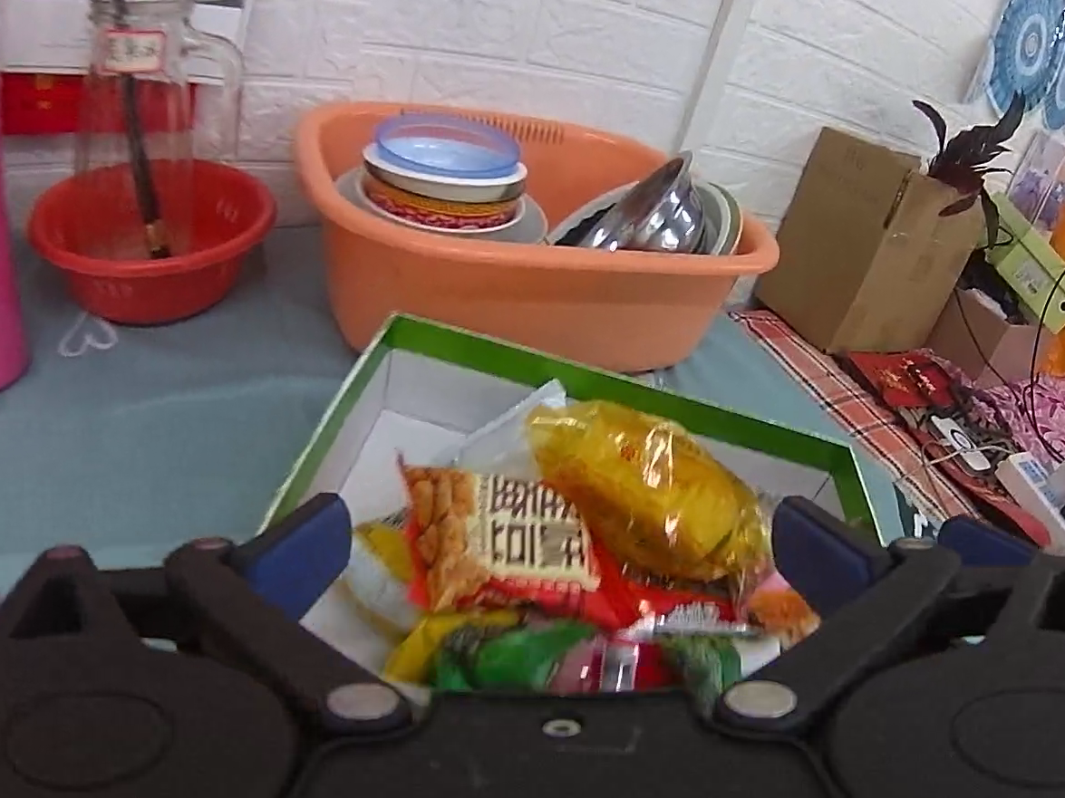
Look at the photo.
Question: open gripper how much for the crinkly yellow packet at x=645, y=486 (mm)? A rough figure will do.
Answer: The crinkly yellow packet at x=645, y=486: about 55 mm.

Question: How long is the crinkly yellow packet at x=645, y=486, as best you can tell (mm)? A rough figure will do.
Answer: Around 108 mm long.

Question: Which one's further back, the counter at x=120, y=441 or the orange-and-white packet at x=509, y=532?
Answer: The counter, by depth.

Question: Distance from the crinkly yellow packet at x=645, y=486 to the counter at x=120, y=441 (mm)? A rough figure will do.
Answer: Looks like 276 mm.

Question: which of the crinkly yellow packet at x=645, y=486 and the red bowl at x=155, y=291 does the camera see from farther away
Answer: The red bowl is the more distant one.

